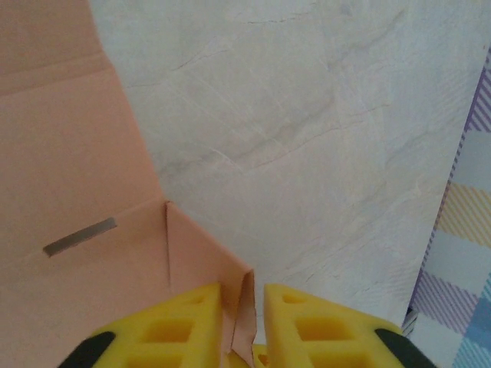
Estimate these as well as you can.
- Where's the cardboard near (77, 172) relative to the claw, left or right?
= left
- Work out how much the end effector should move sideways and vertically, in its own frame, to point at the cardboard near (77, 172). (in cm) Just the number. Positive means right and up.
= -6.4, 2.6
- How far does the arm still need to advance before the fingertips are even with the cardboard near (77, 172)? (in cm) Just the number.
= 3.8
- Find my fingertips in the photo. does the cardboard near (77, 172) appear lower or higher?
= higher
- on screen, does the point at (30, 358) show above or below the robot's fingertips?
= below
